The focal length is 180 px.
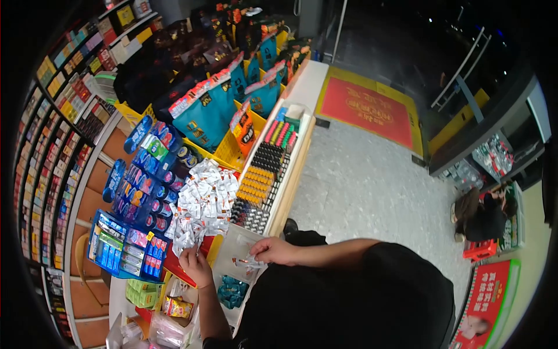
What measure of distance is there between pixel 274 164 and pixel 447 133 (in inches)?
91.76

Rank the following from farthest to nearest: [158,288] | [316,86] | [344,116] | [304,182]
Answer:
1. [344,116]
2. [304,182]
3. [316,86]
4. [158,288]

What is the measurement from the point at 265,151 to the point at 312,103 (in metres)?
0.425

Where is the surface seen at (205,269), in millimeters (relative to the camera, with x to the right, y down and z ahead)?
(-235, 256, 440)

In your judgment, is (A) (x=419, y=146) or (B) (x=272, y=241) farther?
(A) (x=419, y=146)

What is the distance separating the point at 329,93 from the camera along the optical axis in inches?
76.11

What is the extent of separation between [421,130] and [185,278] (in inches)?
103.22

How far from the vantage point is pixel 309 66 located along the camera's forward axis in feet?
3.245

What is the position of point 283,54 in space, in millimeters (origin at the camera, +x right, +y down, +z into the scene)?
(-12, -642, 727)

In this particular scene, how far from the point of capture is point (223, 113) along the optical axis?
22.81 inches

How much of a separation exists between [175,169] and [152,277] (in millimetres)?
438

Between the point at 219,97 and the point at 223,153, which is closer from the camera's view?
the point at 219,97

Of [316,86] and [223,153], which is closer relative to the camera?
[223,153]

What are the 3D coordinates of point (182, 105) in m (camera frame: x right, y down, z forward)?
(-0.313, -0.234, 0.440)

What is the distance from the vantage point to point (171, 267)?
467mm

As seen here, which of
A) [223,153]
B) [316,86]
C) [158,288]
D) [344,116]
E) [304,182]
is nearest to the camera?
[158,288]

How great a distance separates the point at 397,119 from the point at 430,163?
683mm

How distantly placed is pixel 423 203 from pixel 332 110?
4.778 feet

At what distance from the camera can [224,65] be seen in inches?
20.70

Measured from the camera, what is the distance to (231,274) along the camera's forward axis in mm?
641

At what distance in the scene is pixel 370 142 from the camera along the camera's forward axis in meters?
1.723

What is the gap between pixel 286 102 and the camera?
789 millimetres

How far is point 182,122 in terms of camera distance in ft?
1.542
